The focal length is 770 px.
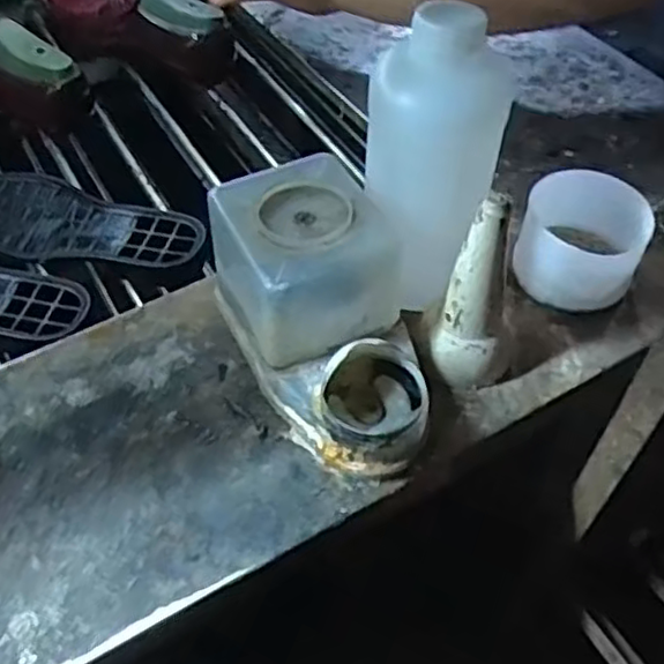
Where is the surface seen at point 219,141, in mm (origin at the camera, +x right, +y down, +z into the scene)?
(-144, -244, 964)

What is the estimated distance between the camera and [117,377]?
0.57 meters

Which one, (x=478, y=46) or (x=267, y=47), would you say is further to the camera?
(x=267, y=47)

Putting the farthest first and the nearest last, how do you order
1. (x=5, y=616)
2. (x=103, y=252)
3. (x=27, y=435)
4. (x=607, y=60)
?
(x=607, y=60)
(x=103, y=252)
(x=27, y=435)
(x=5, y=616)

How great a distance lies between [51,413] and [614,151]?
554mm

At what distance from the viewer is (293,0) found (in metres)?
0.79

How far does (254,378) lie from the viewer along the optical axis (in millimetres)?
563

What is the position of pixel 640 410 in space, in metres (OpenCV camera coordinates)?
(0.192, 0.048, 0.501)

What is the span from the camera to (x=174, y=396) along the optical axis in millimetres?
554

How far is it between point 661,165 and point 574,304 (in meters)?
0.22

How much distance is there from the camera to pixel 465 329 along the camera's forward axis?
1.765ft

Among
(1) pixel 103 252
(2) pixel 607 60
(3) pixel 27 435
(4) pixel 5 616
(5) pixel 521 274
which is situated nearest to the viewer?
(4) pixel 5 616

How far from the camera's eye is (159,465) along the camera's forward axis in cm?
52.3

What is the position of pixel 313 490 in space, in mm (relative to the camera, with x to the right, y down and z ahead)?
(-13, 103, 511)

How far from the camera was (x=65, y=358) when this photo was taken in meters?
0.57

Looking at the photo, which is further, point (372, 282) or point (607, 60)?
point (607, 60)

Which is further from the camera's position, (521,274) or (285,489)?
(521,274)

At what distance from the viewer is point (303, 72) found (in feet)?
2.85

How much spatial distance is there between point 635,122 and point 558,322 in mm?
275

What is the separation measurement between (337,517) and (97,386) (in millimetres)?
201

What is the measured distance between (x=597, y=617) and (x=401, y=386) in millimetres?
335

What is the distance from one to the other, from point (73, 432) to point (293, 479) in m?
0.16

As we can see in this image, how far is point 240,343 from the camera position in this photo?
0.57 meters
